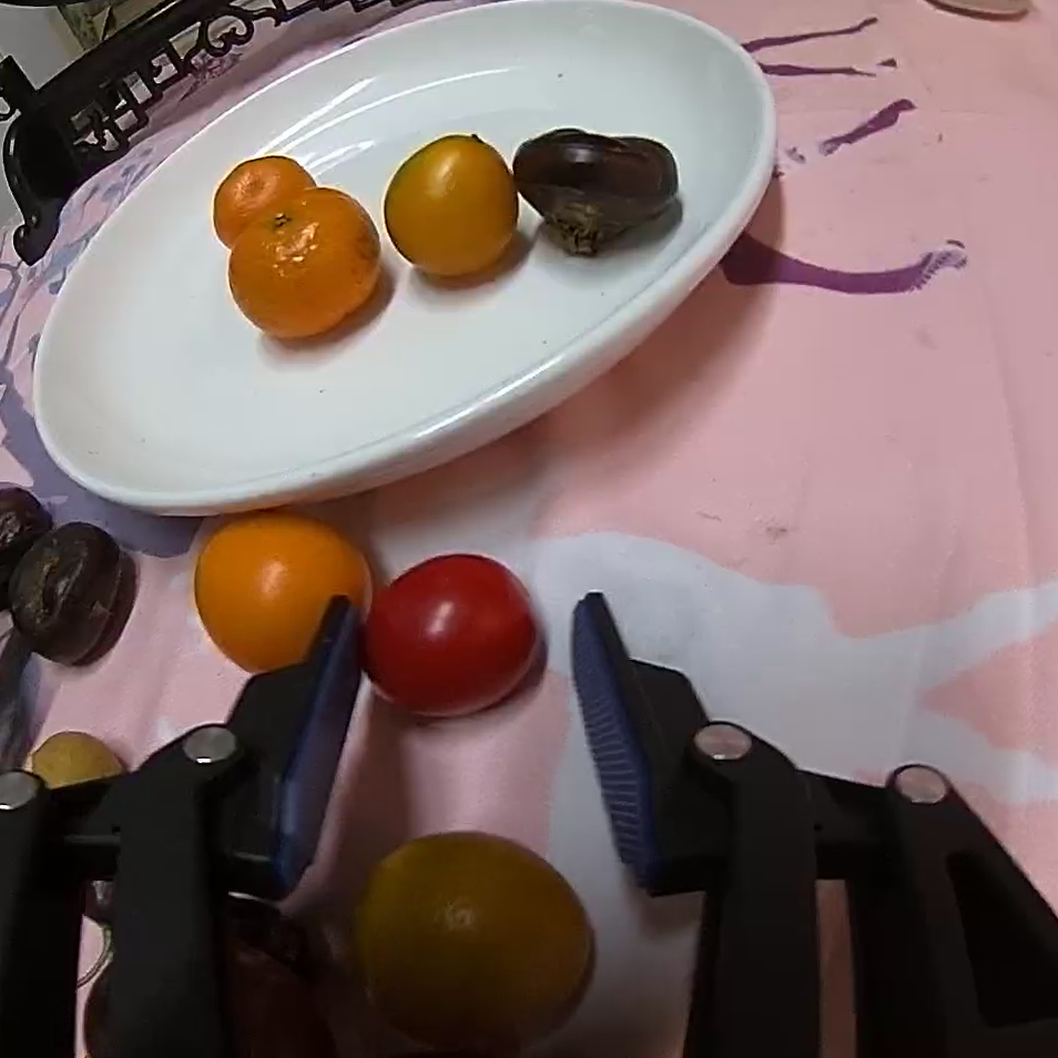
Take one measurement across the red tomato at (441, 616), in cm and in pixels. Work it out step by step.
Real size ≈ 2.8 cm
Edges: (423, 563), (473, 711)
Size in the image = √((473 − 423)² + (711 − 563)²) = 156 px
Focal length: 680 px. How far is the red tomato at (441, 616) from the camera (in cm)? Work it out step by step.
Depth = focal length × real size / size in the image = 680 × 2.8 / 156 = 12.2 cm
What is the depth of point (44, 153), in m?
0.414
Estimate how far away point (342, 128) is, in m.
0.281
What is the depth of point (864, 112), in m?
0.183
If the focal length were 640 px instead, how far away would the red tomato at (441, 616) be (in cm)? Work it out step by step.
Depth = focal length × real size / size in the image = 640 × 2.8 / 156 = 11.5 cm
